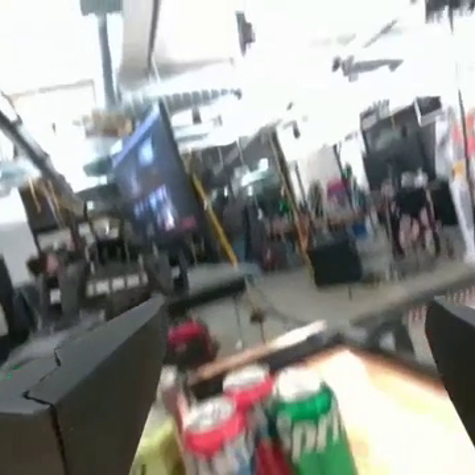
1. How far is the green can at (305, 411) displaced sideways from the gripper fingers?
Just about 2.8 cm to the right.
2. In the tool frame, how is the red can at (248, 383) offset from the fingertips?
Move the gripper 2.6 cm to the left, 25.0 cm down and 28.1 cm forward.
